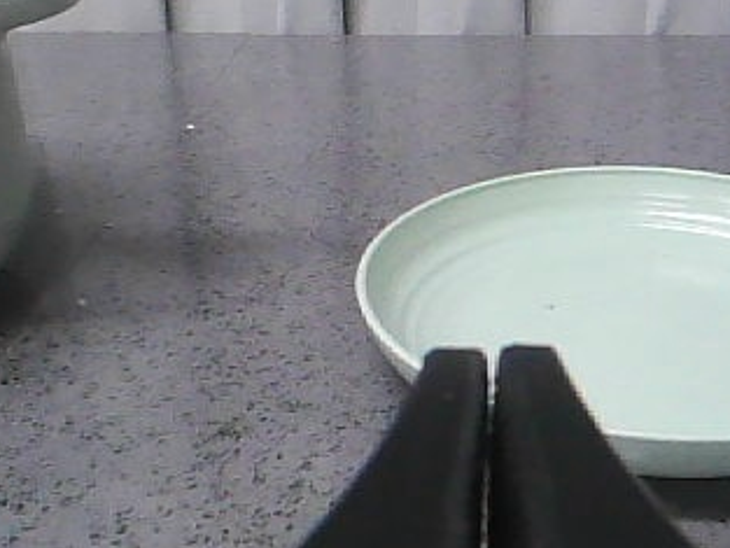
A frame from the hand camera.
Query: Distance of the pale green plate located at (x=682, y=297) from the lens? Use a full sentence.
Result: The pale green plate located at (x=682, y=297) is at a depth of 0.413 m.
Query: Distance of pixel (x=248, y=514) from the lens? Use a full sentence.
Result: Pixel (x=248, y=514) is at a depth of 0.330 m.
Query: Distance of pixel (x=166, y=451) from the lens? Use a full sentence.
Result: Pixel (x=166, y=451) is at a depth of 0.360 m.
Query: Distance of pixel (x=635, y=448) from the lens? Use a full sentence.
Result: Pixel (x=635, y=448) is at a depth of 0.304 m.
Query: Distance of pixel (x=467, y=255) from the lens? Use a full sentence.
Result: Pixel (x=467, y=255) is at a depth of 0.438 m.
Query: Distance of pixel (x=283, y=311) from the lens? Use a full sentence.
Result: Pixel (x=283, y=311) is at a depth of 0.434 m.
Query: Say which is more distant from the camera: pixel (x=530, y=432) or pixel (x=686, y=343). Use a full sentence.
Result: Looking at pixel (x=530, y=432) and pixel (x=686, y=343), the one further back is pixel (x=686, y=343).
